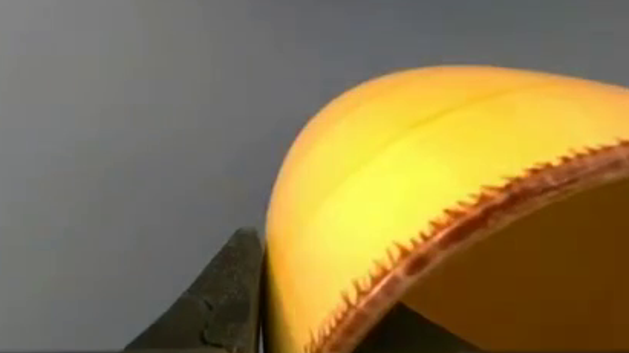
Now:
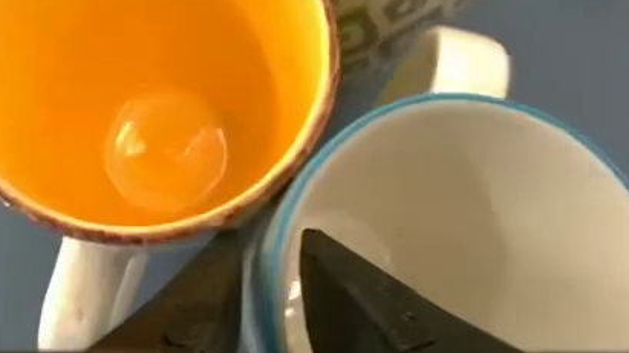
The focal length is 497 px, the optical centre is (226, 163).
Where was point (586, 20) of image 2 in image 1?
out of view
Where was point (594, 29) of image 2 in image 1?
out of view
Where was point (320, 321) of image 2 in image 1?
on the gripper
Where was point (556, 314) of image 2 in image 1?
out of view
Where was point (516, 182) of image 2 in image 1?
out of view
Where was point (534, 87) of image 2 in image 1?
out of view
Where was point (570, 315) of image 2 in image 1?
out of view
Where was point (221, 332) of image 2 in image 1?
on the gripper
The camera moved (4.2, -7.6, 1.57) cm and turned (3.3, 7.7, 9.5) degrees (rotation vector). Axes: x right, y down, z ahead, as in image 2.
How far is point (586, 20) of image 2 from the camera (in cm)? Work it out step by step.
Match in image 1: out of view, so can't triangulate
Estimated depth ≈ 22.6 cm
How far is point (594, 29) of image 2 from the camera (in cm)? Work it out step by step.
Match in image 1: out of view, so can't triangulate
Estimated depth ≈ 22.5 cm
